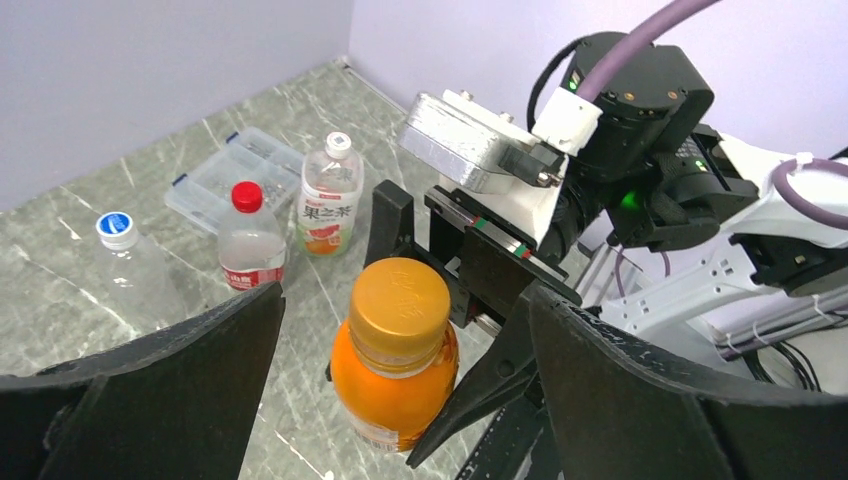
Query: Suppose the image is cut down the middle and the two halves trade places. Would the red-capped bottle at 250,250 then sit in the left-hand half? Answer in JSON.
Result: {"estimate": "no"}
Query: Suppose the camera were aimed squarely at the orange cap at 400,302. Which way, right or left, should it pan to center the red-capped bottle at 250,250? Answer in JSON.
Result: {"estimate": "left"}
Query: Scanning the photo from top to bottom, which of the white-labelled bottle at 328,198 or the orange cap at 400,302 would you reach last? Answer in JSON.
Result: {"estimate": "the orange cap"}
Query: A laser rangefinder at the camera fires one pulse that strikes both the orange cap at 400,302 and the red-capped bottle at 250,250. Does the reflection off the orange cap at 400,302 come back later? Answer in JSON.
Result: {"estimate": "no"}
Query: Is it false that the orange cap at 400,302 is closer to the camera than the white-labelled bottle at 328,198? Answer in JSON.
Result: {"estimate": "no"}
